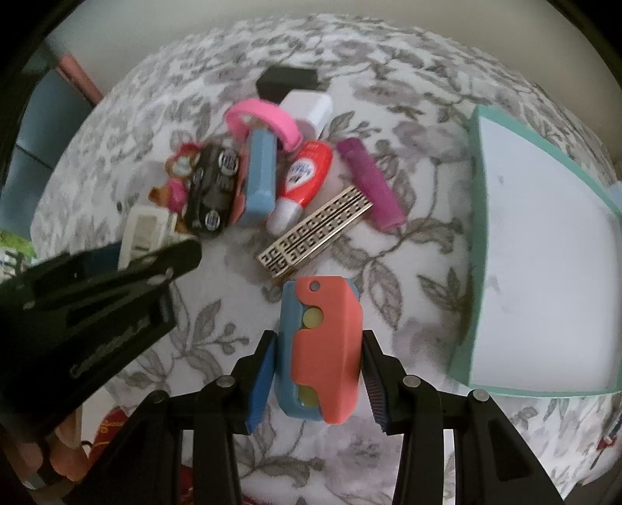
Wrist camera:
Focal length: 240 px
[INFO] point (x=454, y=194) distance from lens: 155 millimetres
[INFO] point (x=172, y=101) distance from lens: 229 millimetres
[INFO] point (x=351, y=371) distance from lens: 95 millimetres
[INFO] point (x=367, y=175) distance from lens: 156 millimetres
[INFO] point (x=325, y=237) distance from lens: 145 millimetres
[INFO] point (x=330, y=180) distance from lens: 168 millimetres
